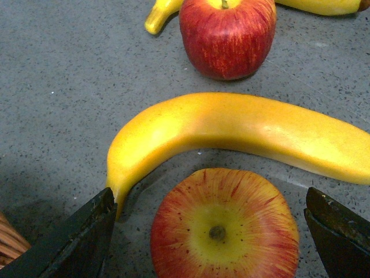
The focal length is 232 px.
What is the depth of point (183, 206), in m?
0.10
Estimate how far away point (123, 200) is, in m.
0.16
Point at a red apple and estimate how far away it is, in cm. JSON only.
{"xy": [224, 232], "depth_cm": 9.6}
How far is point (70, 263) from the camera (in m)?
0.07
